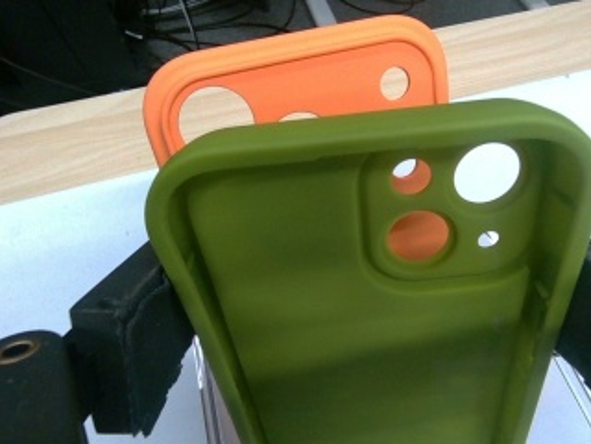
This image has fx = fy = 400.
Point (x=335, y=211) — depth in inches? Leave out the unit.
2.9
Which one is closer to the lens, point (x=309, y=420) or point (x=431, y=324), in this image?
point (x=431, y=324)
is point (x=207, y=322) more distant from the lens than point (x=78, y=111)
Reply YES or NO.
NO
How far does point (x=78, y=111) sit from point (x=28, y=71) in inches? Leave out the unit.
38.8
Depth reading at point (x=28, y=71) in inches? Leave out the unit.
42.7
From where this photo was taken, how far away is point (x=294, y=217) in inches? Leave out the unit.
2.9
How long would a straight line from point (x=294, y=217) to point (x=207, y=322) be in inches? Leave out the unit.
1.1
